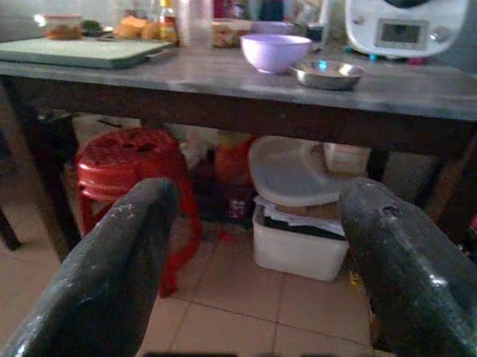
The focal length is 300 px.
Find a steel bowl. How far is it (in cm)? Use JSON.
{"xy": [311, 76], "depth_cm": 48.6}
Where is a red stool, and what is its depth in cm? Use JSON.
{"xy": [123, 158], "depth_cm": 76.5}
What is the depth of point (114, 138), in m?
0.848
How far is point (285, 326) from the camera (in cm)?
87.3
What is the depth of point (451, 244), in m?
0.065
